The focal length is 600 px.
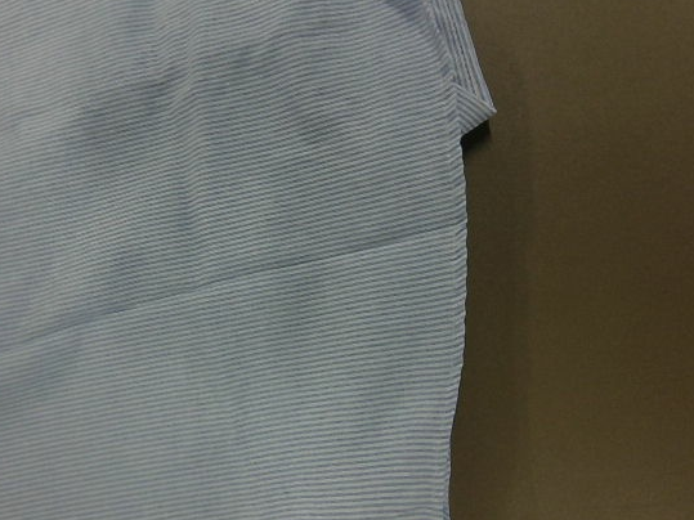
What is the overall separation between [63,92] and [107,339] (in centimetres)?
12.4

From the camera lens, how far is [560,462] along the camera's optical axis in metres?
0.27

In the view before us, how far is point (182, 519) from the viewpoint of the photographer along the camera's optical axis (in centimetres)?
27.4

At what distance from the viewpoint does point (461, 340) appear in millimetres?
258

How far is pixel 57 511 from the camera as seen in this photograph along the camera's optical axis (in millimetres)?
282

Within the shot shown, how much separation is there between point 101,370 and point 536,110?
239 millimetres

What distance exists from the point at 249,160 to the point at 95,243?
0.09 meters

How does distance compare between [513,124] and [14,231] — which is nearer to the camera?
[513,124]

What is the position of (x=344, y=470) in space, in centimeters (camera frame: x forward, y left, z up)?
(26.5, 0.1, -9.2)

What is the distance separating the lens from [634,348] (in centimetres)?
26.3

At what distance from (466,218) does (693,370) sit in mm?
116

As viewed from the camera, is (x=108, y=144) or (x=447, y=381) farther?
(x=108, y=144)

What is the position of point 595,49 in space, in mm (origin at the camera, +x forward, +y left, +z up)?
(271, -113, 96)

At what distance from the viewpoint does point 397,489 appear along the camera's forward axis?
0.26m

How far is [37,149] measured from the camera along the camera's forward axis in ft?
0.96

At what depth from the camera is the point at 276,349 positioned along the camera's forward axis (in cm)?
27.6

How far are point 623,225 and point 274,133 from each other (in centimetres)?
16.4

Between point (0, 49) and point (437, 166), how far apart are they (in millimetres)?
233

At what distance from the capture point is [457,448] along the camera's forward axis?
27.2cm

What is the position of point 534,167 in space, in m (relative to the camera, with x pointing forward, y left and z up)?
(0.272, -0.086, 0.042)

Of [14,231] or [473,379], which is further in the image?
[14,231]
